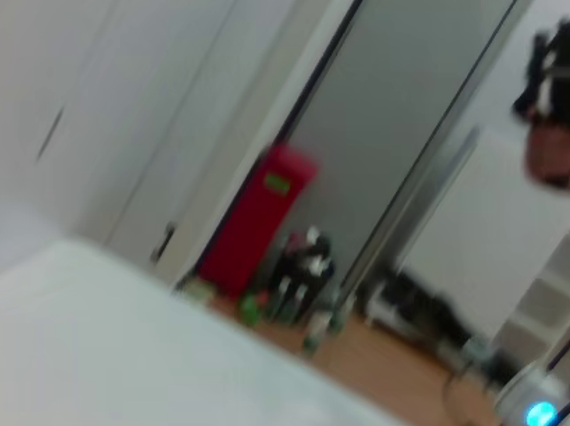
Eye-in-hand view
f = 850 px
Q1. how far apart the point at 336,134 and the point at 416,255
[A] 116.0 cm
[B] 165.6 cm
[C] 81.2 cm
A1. [C]

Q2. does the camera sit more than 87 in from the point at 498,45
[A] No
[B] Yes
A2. [B]

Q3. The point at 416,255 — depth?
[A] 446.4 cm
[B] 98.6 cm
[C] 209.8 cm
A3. [A]

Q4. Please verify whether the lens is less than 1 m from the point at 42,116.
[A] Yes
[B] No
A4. [A]

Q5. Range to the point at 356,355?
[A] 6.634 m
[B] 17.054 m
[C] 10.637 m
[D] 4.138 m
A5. [D]

